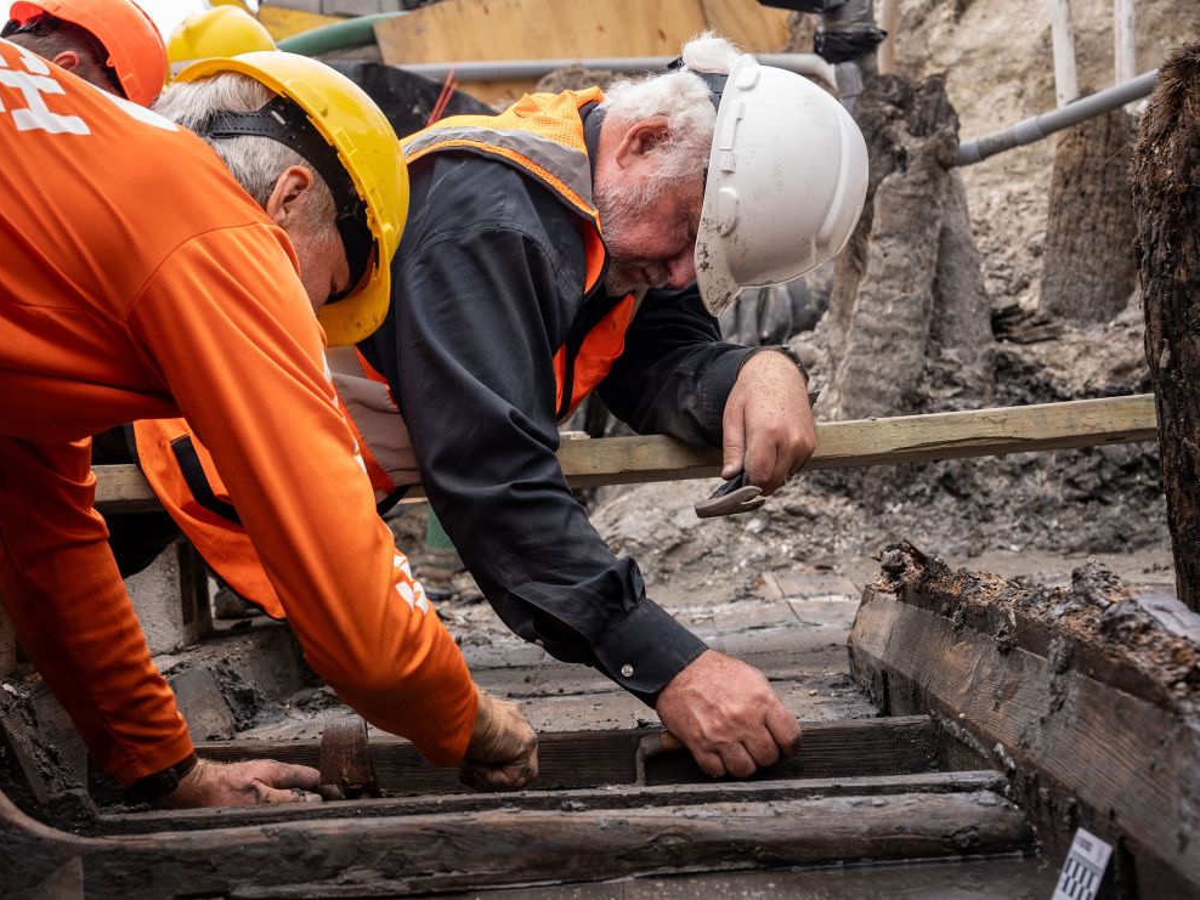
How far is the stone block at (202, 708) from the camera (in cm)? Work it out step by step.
Opposite edges: (191, 663), (222, 739)
Physical size ≈ 19.9 cm
Size in pixels = √((222 - 191)² + (739 - 663)²) = 82 px
Focal length ≈ 1150 px
Depth = focal length × physical size / size in pixels = 1150 × 19.9 / 82 = 279.1 cm
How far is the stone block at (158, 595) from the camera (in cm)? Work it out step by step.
Opposite edges: (157, 557), (171, 653)
Physical size ≈ 27.6 cm
Size in pixels = √((171 - 157)² + (653 - 557)²) = 97 px
Depth = focal length × physical size / size in pixels = 1150 × 27.6 / 97 = 327.2 cm
